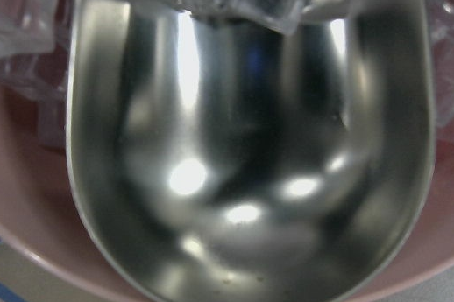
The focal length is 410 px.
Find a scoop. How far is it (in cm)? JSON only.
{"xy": [251, 163], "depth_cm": 10.7}
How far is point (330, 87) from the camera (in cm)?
10.4
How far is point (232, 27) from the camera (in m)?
0.101
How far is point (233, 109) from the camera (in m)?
0.106
